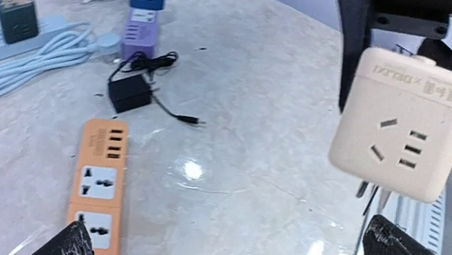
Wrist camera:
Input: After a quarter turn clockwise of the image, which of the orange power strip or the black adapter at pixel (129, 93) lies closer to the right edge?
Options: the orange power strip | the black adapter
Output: the black adapter
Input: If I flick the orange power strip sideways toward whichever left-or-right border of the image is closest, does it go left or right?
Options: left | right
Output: left
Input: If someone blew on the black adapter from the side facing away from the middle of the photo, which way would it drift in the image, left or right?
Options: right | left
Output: right
